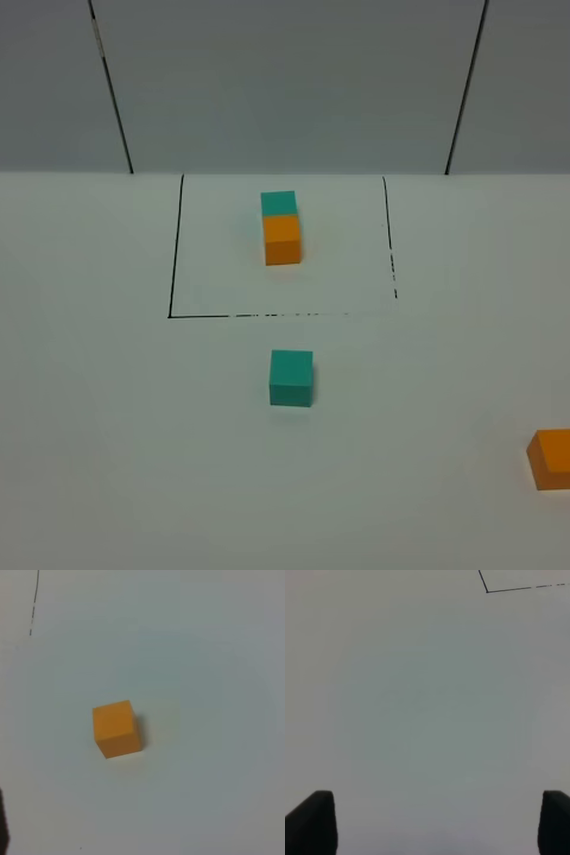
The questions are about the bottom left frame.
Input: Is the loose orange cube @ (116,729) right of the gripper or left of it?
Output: left
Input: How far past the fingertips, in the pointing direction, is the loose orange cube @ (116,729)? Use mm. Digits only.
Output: 242
